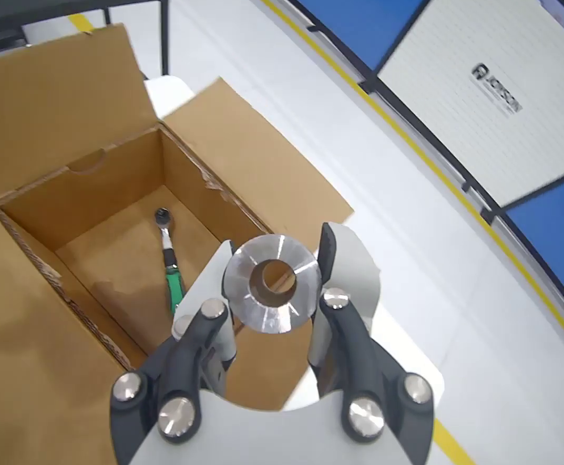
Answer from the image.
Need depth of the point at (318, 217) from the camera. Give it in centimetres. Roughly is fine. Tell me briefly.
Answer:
In camera coordinates, the point at (318, 217) has a depth of 36cm.
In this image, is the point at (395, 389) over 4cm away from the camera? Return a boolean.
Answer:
true
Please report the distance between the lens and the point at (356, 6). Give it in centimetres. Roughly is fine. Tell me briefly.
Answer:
Relative to the camera, the point at (356, 6) sits at a depth of 195cm.
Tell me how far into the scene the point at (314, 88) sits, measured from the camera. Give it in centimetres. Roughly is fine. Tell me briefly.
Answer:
The point at (314, 88) lies at roughly 189cm from the camera.
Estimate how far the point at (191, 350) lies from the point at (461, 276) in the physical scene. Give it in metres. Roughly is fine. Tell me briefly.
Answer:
The estimated distance from the point at (191, 350) to the point at (461, 276) is 1.98m.
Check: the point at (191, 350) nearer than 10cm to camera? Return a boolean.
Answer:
true
